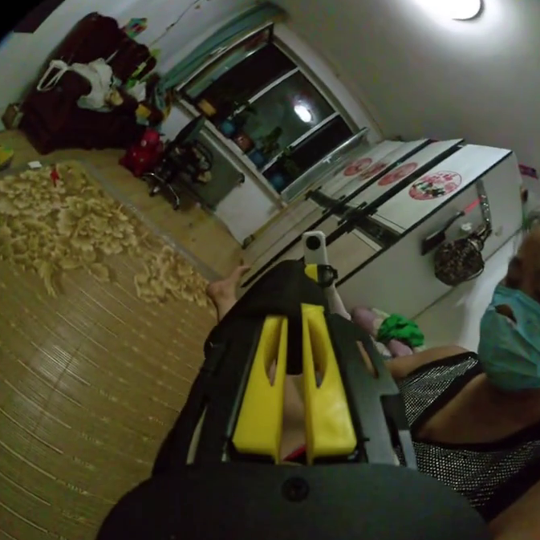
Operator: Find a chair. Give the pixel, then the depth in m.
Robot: 180,160, 2.62 meters
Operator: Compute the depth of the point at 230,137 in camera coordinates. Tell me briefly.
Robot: Looks like 3.64 meters.
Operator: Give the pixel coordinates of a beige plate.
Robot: There isn't a beige plate in this view.
